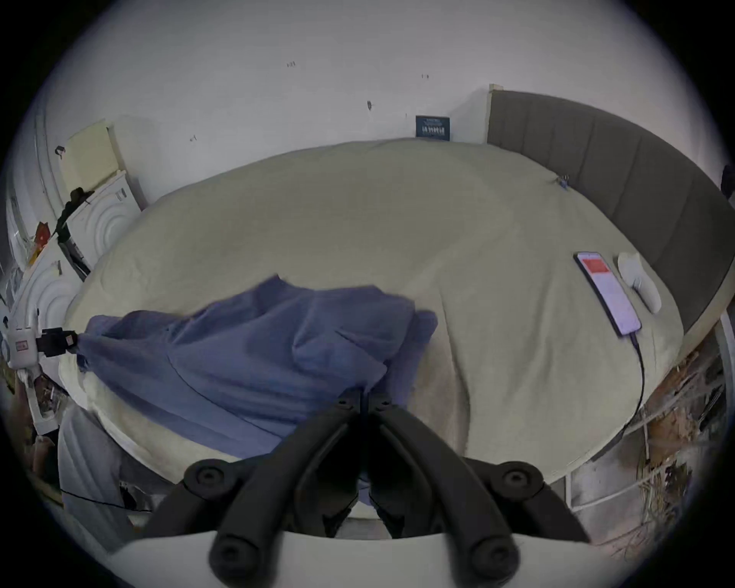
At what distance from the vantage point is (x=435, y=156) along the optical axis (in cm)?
55.8

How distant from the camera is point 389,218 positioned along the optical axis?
32.1 centimetres

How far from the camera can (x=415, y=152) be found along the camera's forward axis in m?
0.603

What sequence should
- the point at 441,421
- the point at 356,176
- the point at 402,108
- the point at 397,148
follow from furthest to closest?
1. the point at 402,108
2. the point at 397,148
3. the point at 356,176
4. the point at 441,421

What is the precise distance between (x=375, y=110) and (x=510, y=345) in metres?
1.106

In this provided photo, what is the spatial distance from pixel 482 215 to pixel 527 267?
124 millimetres

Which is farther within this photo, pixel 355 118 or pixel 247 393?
pixel 355 118

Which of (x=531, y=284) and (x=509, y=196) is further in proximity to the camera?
(x=509, y=196)

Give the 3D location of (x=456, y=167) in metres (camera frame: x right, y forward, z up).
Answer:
(0.232, 0.475, 0.334)

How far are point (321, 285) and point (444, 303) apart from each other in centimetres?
13.5

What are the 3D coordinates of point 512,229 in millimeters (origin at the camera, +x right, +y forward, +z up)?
(228, 283, 103)

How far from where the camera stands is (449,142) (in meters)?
0.773

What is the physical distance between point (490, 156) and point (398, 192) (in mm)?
473

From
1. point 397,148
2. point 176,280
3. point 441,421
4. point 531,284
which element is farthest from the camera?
point 397,148

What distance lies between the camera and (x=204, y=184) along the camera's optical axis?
0.789 m

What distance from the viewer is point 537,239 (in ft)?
0.868

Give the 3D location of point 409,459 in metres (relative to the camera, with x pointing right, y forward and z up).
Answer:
(0.013, 0.055, -0.052)

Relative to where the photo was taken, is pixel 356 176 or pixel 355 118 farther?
pixel 355 118

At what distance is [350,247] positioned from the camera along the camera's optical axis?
0.281 m

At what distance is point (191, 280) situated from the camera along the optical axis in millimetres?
271

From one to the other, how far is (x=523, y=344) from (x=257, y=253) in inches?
14.04

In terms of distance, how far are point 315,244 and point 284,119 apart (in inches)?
38.36

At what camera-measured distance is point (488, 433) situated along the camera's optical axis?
13.1cm
